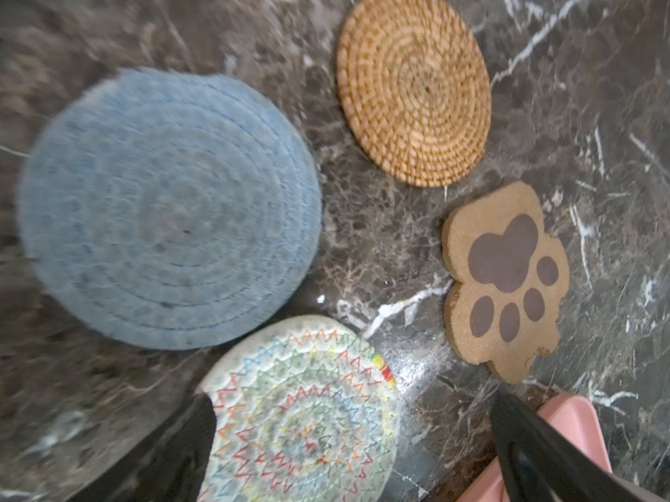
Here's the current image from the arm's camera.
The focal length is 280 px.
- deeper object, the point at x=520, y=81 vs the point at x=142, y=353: the point at x=520, y=81
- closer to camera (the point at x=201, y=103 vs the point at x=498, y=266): the point at x=201, y=103
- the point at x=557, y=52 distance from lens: 20.7 cm
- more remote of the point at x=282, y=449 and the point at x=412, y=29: the point at x=412, y=29
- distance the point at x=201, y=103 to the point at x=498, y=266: 18.4 cm
